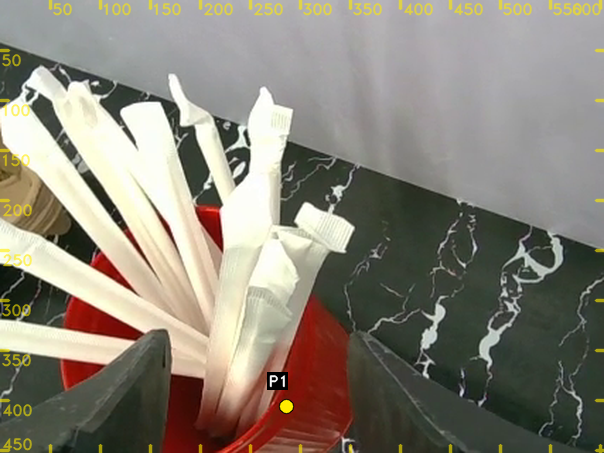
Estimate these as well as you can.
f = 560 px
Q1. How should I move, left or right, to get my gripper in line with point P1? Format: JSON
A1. {"result": "right"}

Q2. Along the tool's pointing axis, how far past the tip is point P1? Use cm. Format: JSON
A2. {"result_cm": 1.4}

